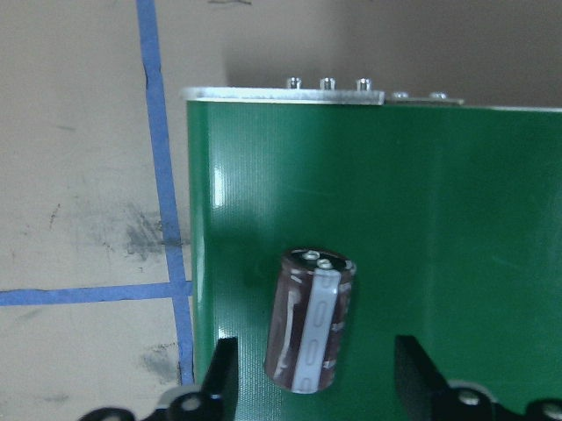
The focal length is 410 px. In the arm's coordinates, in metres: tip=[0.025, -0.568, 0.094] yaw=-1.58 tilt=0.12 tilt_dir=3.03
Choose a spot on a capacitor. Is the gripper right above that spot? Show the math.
Capacitor: pixel (311, 303)
Where the gripper would land: (313, 349)
Error right in the image: about -0.001 m
Error up in the image: about 0.021 m
Image right, in the arm's axes = (cos(yaw), sin(yaw)) = (cos(-1.58), sin(-1.58)) = (-0.009, -1.000)
Image up, in the arm's axes = (-sin(yaw), cos(yaw)) = (1.000, -0.009)
Move = error right * image right + error up * image up = -0.001 * (-0.009, -1.000) + 0.021 * (1.000, -0.009) = (0.021, 0.001) m
Goal = tip + move = (0.025, -0.568) + (0.021, 0.001) = (0.046, -0.567) m
Length of the move = sqrt(0.021^2 + 0.001^2) = 0.021 m
Lined up (within 0.02 m)? 0.021 >= 0.02, so no
